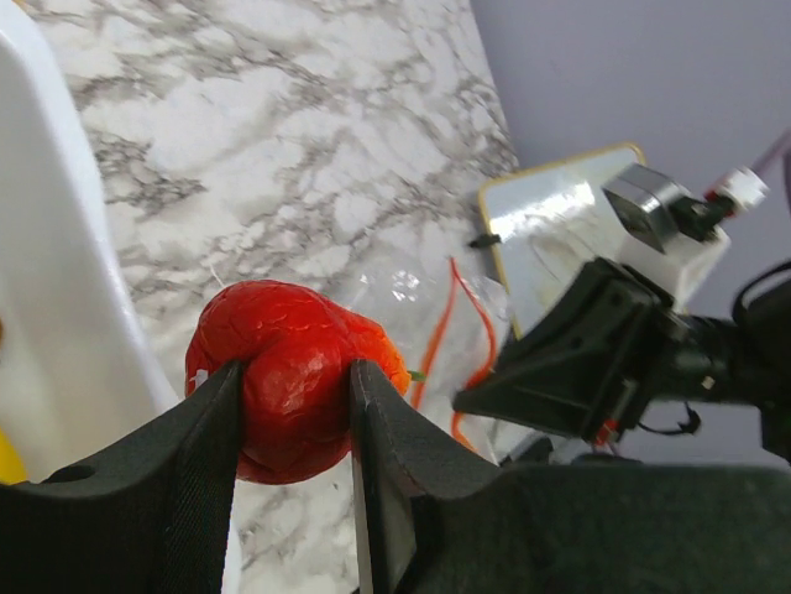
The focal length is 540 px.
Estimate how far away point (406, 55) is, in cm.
67.4
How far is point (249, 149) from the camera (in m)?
0.49
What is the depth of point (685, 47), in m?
0.67
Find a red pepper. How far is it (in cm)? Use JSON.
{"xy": [272, 327], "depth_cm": 13.9}
